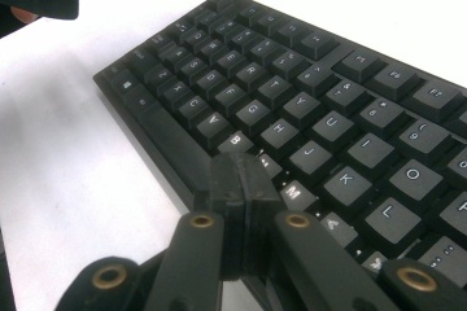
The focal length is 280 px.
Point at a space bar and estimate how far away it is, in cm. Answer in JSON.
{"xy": [187, 157], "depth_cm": 14.1}
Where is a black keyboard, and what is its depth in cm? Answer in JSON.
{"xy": [241, 82], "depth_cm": 15.9}
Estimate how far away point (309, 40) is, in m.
0.161
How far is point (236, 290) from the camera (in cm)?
11.8
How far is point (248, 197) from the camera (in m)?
0.075
